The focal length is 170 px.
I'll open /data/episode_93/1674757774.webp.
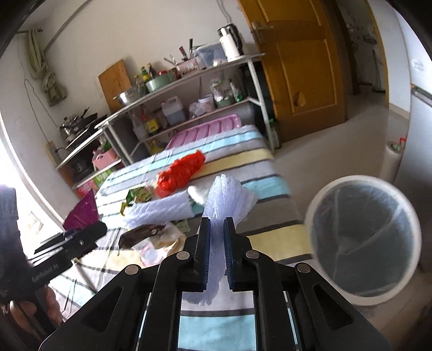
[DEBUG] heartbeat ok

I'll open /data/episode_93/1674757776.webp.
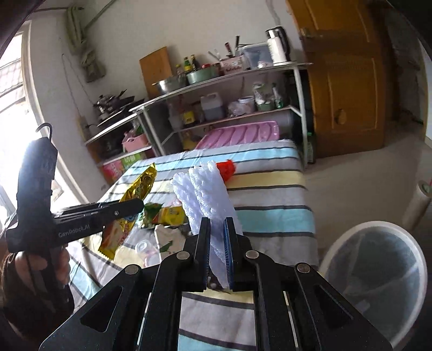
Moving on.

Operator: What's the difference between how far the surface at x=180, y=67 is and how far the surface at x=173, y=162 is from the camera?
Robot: Roughly 60.4 centimeters.
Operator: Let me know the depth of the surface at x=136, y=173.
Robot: Roughly 54.1 centimeters.
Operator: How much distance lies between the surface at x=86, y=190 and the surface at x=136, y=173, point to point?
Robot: Roughly 107.2 centimeters.
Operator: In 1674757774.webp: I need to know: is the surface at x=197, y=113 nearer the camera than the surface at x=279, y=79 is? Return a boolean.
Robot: False
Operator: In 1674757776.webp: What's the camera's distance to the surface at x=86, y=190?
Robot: Roughly 116.1 centimeters.
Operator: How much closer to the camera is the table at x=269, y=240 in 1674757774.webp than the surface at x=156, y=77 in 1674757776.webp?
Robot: 98.1 centimeters.
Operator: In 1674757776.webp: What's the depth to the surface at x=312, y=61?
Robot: Roughly 71.3 centimeters.
